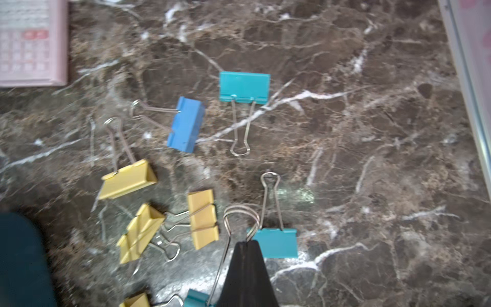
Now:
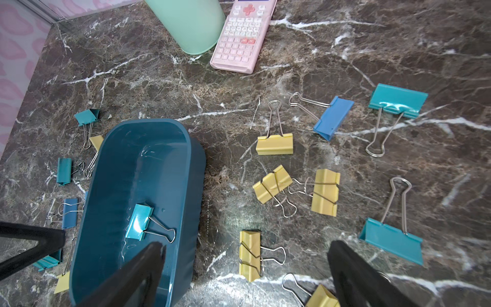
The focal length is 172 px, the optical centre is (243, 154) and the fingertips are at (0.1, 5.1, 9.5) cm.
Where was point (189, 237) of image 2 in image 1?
out of view
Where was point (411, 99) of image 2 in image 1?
[256, 85]
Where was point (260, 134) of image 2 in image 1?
[108, 169]
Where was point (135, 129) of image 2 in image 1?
out of view
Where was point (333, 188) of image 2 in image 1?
[208, 210]
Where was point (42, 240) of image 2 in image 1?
out of view
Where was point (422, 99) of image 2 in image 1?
[266, 81]
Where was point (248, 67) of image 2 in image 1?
[51, 78]
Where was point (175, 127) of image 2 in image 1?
out of view
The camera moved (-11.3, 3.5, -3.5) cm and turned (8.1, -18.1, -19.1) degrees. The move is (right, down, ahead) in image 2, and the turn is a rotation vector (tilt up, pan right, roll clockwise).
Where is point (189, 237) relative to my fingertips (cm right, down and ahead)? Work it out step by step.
Same point in image 1: out of view, so can't triangulate
Depth: about 22.1 cm
Right of the camera: about -6.9 cm
Down from the camera: about 10.0 cm
Offset = (right, down, depth) - fingertips = (-6.9, 10.0, 22.1) - (0.1, 5.1, 9.5) = (-7.0, 4.9, 12.6) cm
Would closing now pinch that exact spot? no
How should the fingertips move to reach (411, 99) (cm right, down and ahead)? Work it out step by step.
Same point in image 1: (256, 85)
Lens distortion: small
With the camera's turn undone = (256, 85) rotated by (-8.1, 18.1, 19.1) degrees = (331, 124)
Shift in x = 331 - 411 = -80 px
Pixels from centre = 331 - 243 = 88 px
Depth = (focal length * move right - pixels from centre * move ahead) / shift = (172 * (-11.3) - 88 * (-3.5)) / (-80) = (-1943.6 - (-308)) / (-80) = -1635.6 / (-80) = 20.4 cm
Right of the camera: about 20.0 cm
Down from the camera: about -6.0 cm
Offset = (right, down, depth) - fingertips = (20.0, -6.0, 20.4) - (0.1, 5.1, 9.5) = (19.9, -11.1, 10.9) cm
Would closing now pinch that exact spot? no
